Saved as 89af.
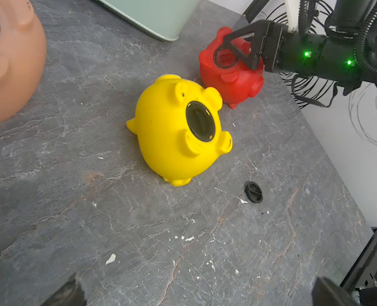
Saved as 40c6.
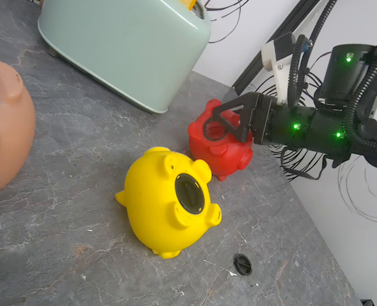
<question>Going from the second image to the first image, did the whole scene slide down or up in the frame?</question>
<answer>up</answer>
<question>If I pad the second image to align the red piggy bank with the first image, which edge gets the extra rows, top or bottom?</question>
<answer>bottom</answer>
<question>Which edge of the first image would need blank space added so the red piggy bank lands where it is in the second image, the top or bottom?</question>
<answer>top</answer>
